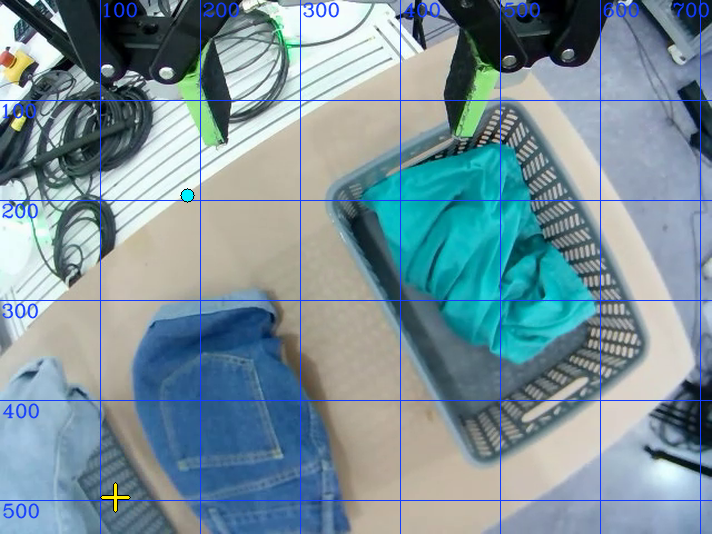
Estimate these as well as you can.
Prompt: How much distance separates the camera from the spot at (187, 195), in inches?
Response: 20.1 in

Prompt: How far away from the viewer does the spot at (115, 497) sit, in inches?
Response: 16.0 in

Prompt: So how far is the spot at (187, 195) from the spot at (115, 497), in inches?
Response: 16.8 in

